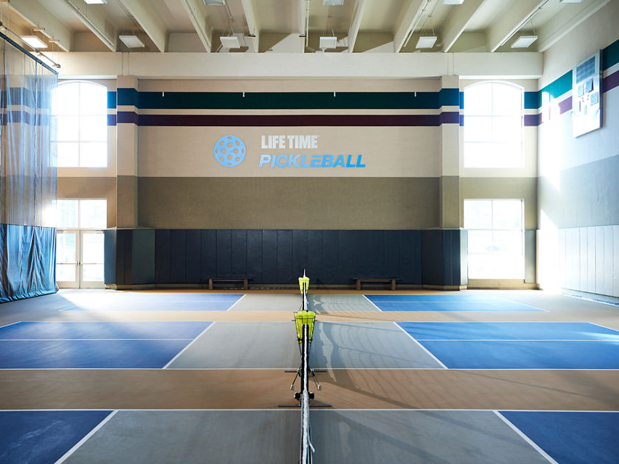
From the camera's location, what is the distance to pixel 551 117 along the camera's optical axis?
1562 cm

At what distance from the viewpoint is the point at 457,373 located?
5898mm

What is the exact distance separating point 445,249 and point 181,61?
11.4 m

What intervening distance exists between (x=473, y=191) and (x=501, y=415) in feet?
43.2

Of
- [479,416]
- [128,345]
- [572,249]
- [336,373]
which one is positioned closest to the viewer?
[479,416]

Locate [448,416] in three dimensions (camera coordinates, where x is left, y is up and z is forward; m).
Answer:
(-1.35, -1.81, 4.49)

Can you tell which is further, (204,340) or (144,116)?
(144,116)

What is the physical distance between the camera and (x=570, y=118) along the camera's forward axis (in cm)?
1458

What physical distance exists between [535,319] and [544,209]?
295 inches

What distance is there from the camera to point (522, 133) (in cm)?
1662

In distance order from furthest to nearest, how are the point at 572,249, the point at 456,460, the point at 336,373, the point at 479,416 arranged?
the point at 572,249 → the point at 336,373 → the point at 479,416 → the point at 456,460

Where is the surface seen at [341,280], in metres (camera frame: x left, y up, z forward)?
(-1.14, -1.75, 16.39)

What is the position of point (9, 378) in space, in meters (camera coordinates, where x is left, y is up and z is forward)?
(3.71, -1.81, 5.61)

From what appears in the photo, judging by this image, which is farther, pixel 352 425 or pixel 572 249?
pixel 572 249

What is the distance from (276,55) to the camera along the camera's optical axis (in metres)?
16.1

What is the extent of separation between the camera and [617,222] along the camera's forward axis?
12492 mm

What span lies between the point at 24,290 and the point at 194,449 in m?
12.1

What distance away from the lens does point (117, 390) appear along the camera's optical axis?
17.0ft

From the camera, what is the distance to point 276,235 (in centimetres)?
1649

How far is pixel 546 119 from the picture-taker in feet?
52.4

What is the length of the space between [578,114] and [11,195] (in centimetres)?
1678

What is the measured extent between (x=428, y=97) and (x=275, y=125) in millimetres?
5617

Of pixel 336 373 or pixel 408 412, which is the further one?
pixel 336 373
